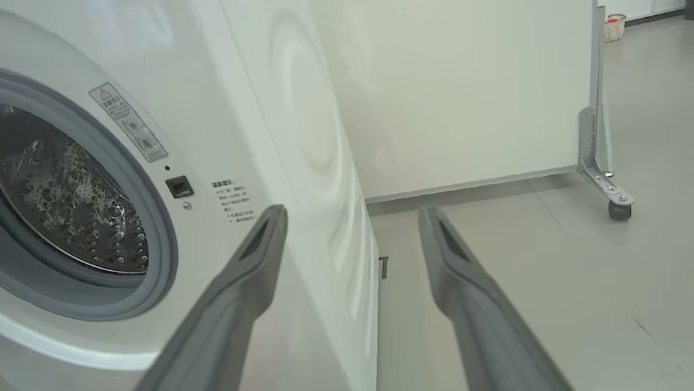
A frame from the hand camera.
Q: What is the distance between the camera and point x=149, y=207 (centimetres)? Roughly is fine.
A: 34 cm
Q: Could you estimate how far point x=482, y=95 is from the camera (centimetres)? Roughly is fine.
A: 85 cm
Q: Tell me the distance from the viewpoint to point x=307, y=88. Answer in centimetres. Roughly is fine.
A: 50 cm
Q: How far is point x=327, y=158 from where the picture was taken (centimetres)? Roughly is fine.
A: 55 cm
